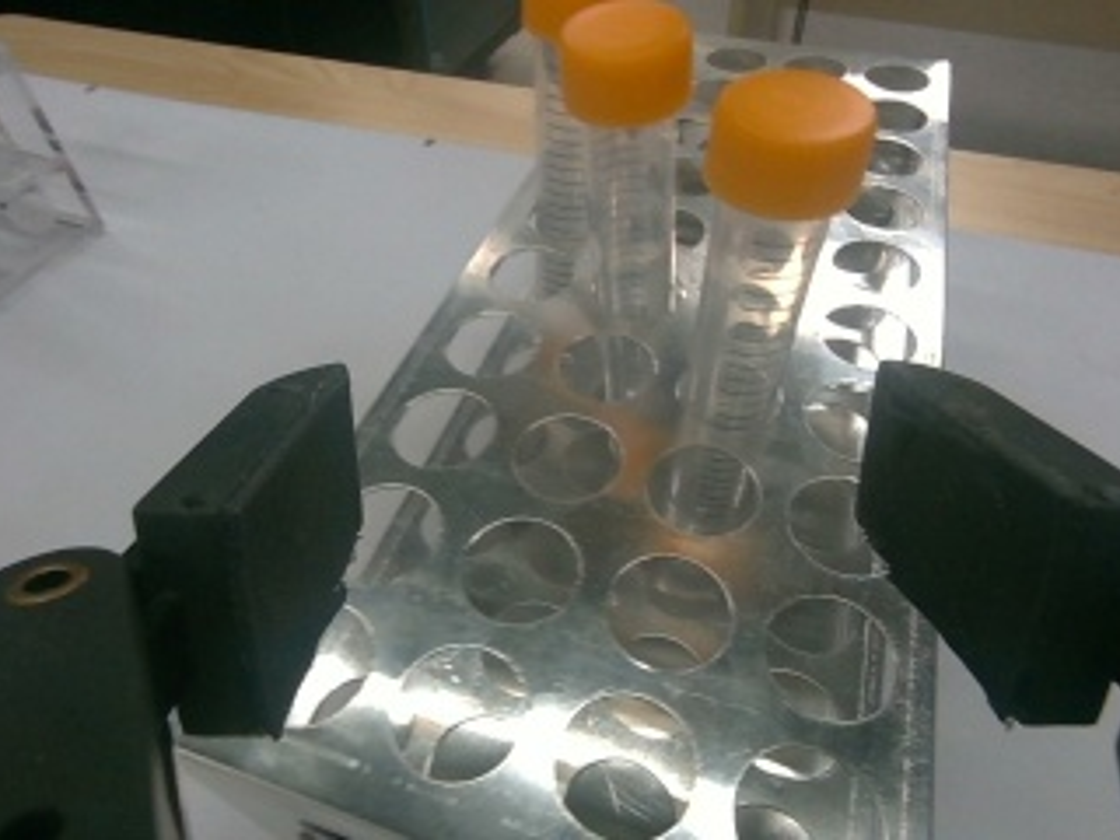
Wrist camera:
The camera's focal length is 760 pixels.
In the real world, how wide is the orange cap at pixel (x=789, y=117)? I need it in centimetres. 2 cm
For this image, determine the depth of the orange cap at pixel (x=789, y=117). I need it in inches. 4 in
